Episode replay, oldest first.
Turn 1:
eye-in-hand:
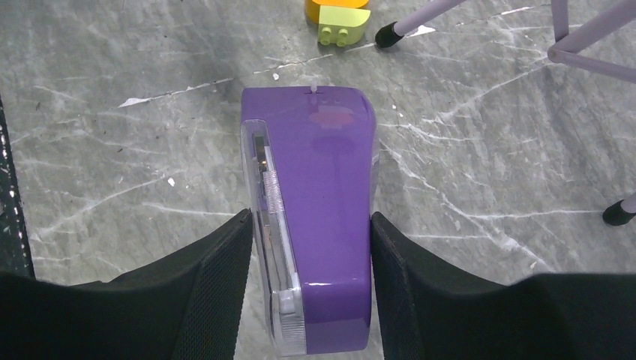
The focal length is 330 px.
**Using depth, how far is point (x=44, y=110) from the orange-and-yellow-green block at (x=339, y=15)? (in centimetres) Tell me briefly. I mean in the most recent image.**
Roughly 29.2 cm in a straight line.

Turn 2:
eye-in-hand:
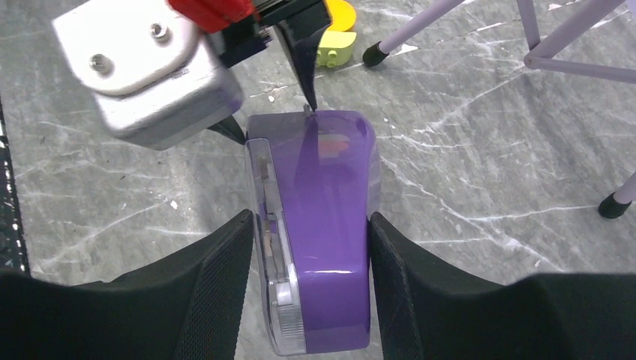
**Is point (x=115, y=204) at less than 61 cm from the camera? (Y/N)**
Y

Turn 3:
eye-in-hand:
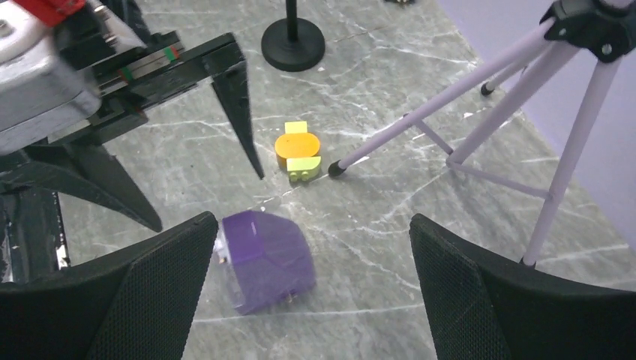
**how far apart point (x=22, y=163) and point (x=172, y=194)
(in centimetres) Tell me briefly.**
Roughly 31.0 cm in a straight line.

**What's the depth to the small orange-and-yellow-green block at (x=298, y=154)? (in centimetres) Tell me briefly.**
Somewhere near 45.5 cm.

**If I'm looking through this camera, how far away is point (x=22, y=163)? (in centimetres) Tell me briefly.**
15.8 cm, roughly.

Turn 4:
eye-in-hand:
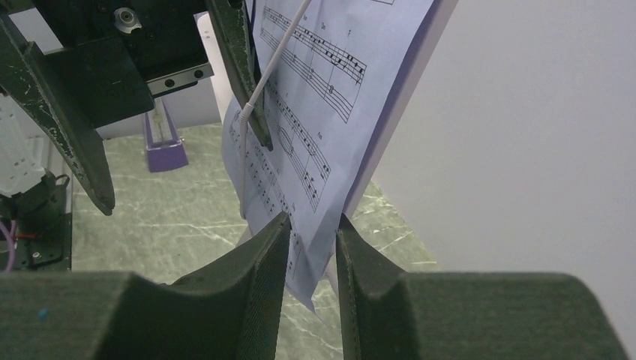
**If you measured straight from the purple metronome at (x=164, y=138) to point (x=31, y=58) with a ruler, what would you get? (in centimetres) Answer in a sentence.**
My estimate is 67.1 cm.

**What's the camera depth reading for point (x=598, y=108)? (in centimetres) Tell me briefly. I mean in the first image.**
Roughly 34.1 cm from the viewpoint.

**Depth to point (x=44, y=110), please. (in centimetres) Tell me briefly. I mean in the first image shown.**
30.5 cm, roughly.

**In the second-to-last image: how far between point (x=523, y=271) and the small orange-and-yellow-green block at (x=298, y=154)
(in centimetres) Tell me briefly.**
~38.7 cm

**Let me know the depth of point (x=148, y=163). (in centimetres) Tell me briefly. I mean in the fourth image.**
Approximately 81.4 cm.

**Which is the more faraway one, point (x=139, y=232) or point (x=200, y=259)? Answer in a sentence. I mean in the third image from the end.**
I think point (x=139, y=232).

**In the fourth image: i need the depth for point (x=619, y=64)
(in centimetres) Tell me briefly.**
40.3 cm.

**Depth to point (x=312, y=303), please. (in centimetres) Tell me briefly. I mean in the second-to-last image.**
About 41.3 cm from the camera.

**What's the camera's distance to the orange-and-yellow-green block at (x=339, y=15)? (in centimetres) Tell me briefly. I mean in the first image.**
About 30.1 cm.

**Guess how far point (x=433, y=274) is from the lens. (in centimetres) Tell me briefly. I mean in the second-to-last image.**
About 11.7 cm from the camera.

